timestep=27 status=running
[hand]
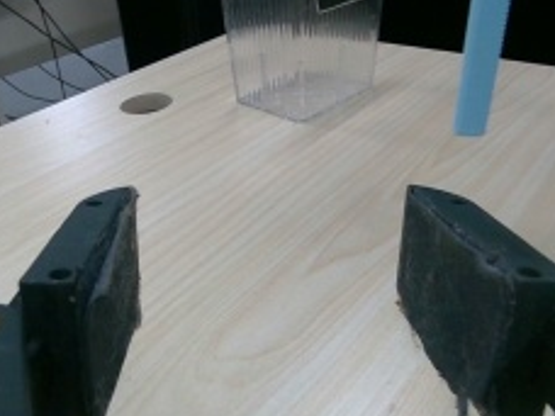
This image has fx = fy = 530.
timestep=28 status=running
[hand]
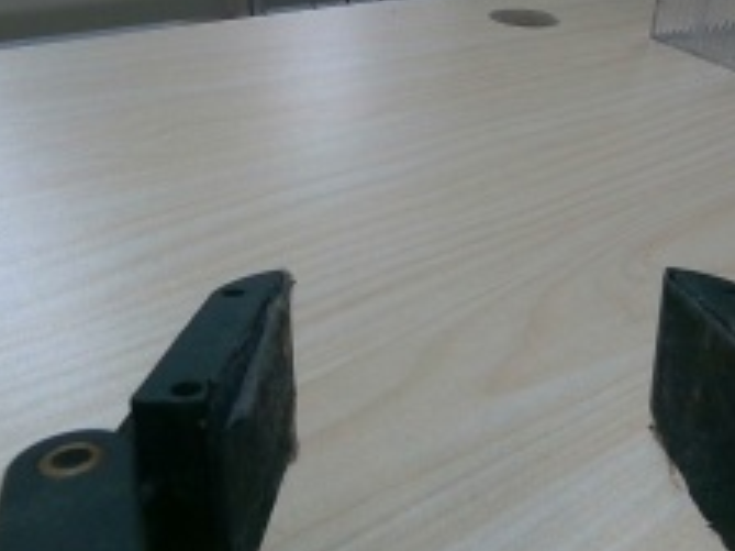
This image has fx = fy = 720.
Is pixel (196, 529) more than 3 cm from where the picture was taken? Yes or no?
yes
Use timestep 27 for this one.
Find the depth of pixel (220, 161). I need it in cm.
38.1
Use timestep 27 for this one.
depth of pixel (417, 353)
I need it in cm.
23.6
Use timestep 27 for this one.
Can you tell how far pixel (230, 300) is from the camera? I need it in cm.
26.4
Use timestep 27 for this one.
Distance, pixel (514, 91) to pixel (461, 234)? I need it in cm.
42.7
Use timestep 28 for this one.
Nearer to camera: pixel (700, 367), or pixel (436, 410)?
pixel (700, 367)
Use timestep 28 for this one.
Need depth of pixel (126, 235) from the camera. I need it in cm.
24.8
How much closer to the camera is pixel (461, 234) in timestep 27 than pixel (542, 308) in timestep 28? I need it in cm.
13.1
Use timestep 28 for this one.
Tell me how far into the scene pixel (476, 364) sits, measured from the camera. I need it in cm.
19.5
